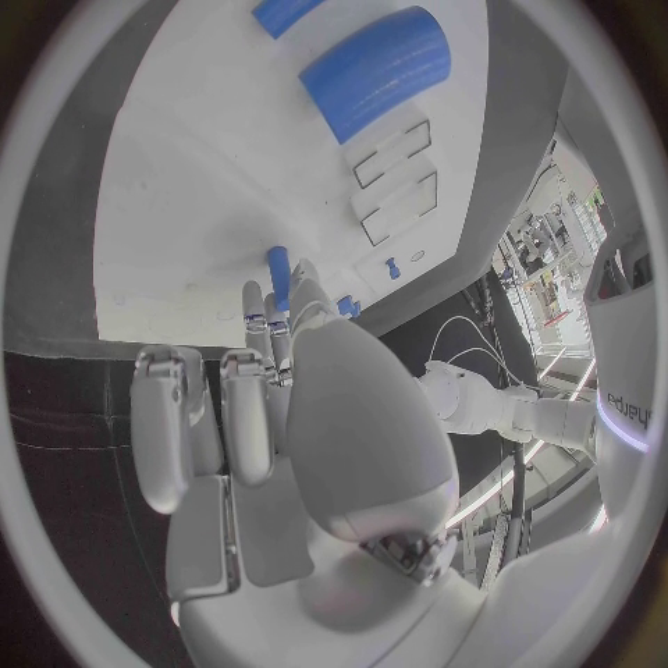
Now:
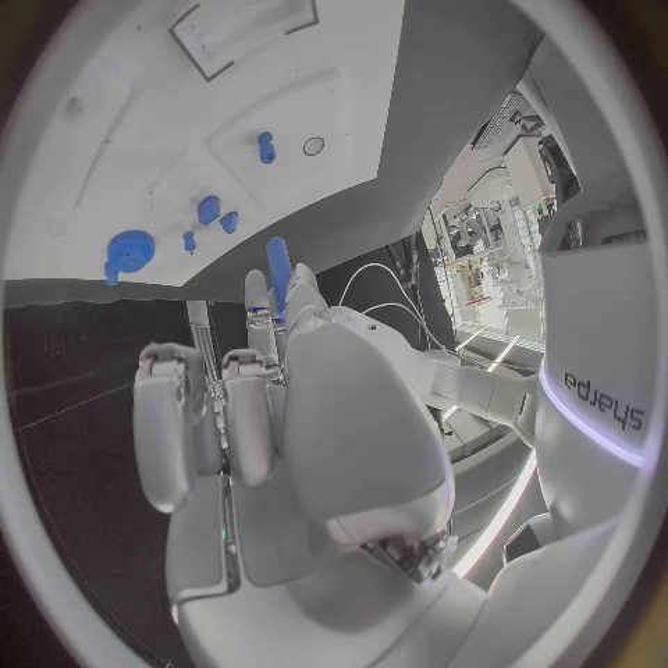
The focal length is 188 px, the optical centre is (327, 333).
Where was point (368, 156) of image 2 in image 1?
[450, 246]
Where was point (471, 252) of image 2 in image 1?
[541, 265]
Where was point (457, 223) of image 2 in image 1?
[522, 237]
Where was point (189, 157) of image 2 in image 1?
[340, 276]
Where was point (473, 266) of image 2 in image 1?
[546, 281]
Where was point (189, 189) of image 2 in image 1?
[334, 293]
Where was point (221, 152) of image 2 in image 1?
[361, 271]
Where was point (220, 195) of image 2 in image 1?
[353, 294]
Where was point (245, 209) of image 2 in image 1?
[365, 298]
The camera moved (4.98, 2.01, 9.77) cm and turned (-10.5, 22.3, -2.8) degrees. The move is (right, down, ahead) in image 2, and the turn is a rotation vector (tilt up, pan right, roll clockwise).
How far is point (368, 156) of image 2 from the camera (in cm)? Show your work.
In image 1: (450, 246)
Lens distortion: too large to triangulate
Depth ≈ 19.5 cm
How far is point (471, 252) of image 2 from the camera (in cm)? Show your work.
In image 1: (541, 265)
Lens distortion: too large to triangulate
Depth ≈ 291.8 cm
